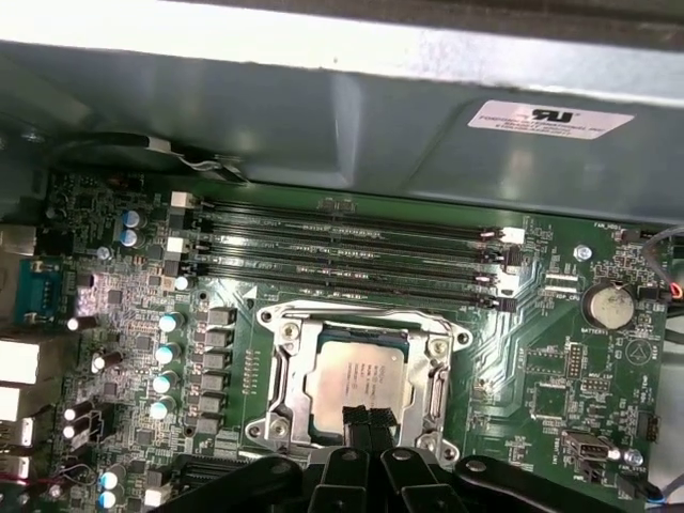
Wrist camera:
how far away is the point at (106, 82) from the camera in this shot 107 millimetres
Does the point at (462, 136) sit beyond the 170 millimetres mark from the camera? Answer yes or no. no
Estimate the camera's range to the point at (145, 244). 204 millimetres
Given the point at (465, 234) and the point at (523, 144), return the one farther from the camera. the point at (465, 234)
